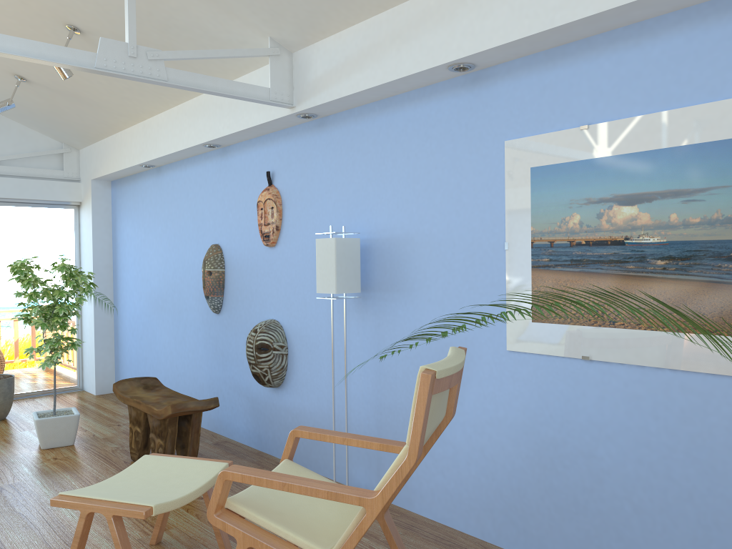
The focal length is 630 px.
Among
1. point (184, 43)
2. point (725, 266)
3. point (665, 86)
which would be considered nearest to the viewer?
point (725, 266)

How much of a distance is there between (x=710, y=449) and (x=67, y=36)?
4.42 metres

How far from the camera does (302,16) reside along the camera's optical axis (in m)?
3.34

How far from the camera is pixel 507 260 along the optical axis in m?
2.84

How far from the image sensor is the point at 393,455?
3.44m

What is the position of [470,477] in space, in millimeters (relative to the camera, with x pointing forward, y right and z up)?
(3032, 501, -973)

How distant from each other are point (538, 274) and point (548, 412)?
1.92 ft

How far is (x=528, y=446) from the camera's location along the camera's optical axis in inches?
110

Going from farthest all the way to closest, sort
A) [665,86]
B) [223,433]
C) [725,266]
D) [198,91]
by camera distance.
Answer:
[223,433] > [198,91] > [665,86] > [725,266]

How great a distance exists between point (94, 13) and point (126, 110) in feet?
4.72

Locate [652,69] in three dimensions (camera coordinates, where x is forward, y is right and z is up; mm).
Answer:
(2340, 1057, 756)

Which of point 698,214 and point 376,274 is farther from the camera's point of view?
point 376,274

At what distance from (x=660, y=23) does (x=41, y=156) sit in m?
6.09

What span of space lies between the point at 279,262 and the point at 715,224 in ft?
8.94

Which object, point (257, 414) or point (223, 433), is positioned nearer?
point (257, 414)

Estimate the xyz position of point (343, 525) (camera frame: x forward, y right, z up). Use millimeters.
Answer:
(2393, -85, -946)

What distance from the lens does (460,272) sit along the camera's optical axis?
305 centimetres

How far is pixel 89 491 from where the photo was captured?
2.54 metres

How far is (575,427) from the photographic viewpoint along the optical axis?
103 inches

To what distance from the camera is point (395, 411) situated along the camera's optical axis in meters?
3.42

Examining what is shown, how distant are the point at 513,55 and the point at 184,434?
298 cm

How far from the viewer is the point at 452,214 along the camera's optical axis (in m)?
3.09

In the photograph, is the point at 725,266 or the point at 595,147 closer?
the point at 725,266
